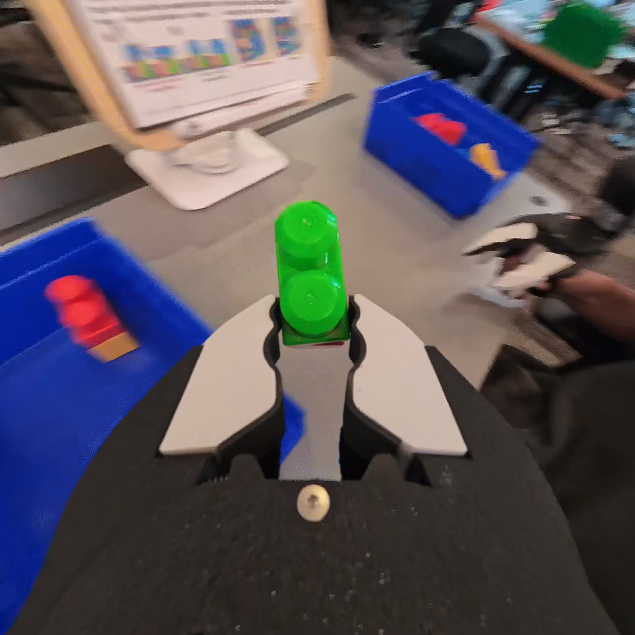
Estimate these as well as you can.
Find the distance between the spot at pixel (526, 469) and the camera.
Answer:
I'd say 58mm.
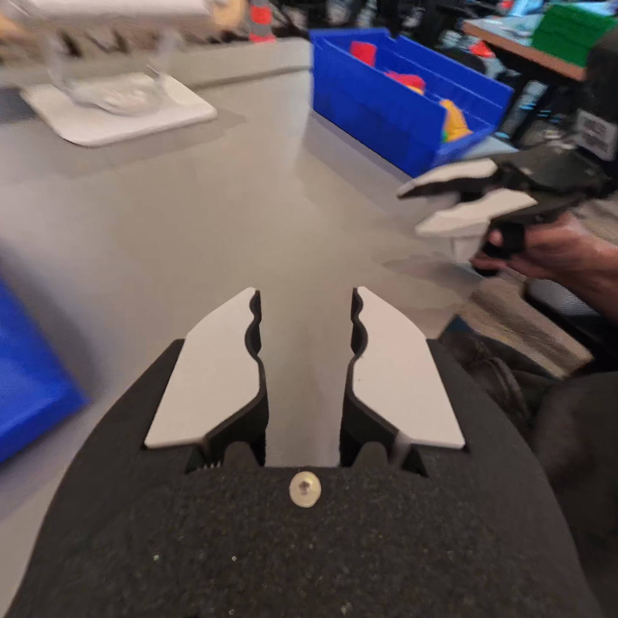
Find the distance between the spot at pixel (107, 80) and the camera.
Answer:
I'd say 438mm.
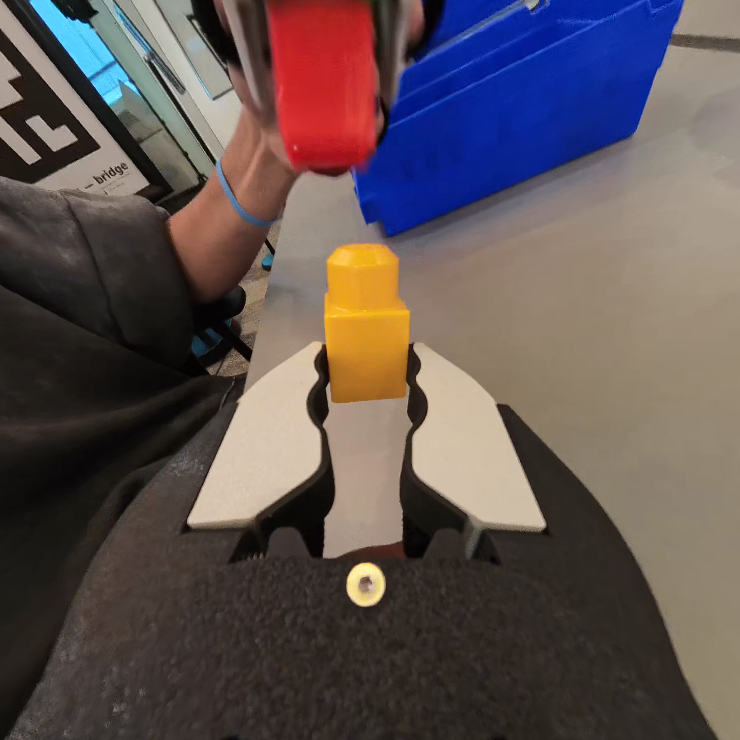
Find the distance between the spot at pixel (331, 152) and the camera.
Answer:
I'd say 107mm.
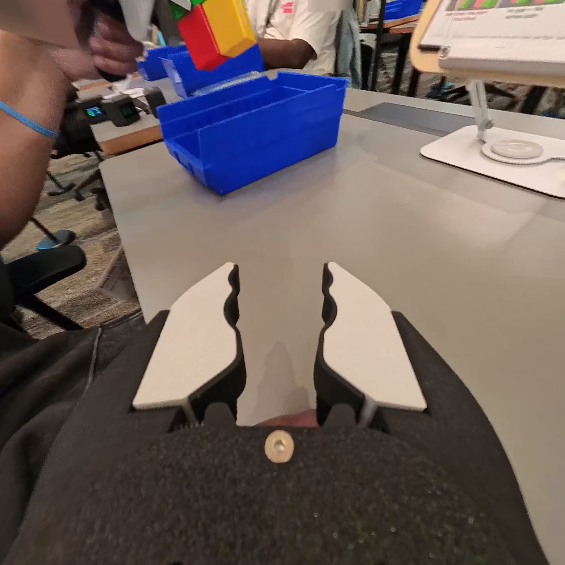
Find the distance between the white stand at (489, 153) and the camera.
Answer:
I'd say 370mm.
